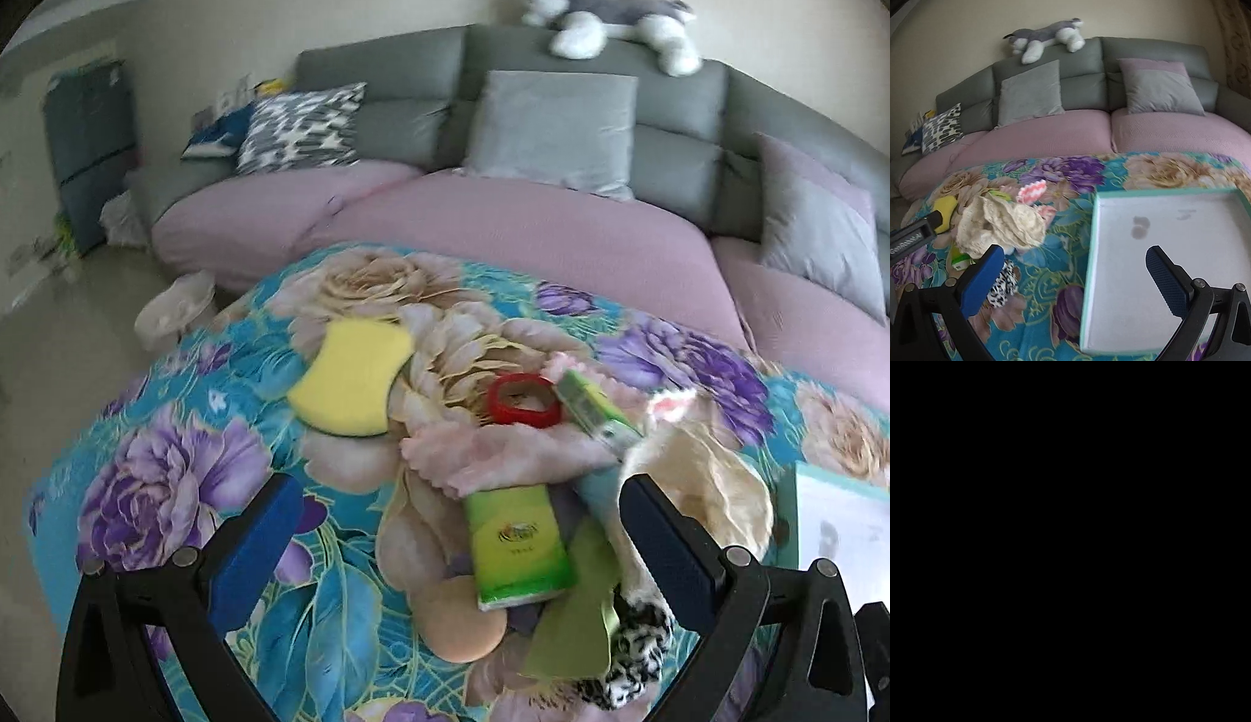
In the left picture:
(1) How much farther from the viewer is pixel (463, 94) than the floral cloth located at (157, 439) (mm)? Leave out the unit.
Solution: 699
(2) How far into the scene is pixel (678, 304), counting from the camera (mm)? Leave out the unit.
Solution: 414
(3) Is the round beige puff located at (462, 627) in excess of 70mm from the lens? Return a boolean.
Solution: True
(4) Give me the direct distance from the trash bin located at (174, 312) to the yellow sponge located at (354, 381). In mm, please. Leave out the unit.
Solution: 831
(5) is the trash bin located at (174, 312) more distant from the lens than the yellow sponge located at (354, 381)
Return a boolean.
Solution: True
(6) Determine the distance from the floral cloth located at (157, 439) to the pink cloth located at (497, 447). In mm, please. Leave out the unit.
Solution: 282
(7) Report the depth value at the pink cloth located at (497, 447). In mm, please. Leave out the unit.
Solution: 211
